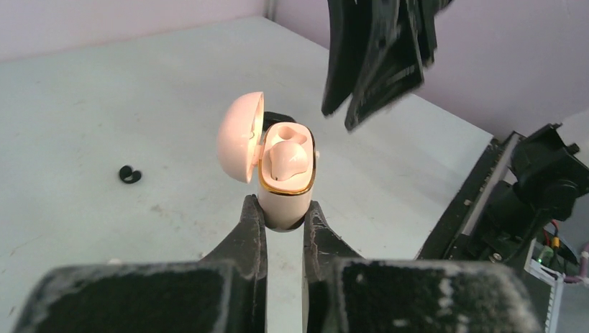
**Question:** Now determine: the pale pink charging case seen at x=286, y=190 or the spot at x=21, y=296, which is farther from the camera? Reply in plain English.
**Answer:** the spot at x=21, y=296

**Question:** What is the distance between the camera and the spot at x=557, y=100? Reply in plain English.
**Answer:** About 593 millimeters.

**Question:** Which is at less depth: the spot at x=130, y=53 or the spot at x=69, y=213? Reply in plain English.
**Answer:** The spot at x=69, y=213 is the nearer one.

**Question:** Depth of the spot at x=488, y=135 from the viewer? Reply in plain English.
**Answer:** It's 643 millimeters away.

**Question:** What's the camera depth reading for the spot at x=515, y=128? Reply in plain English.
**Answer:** About 659 millimeters.

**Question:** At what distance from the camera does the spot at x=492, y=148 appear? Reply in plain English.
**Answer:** The camera is 624 millimeters from the spot at x=492, y=148.

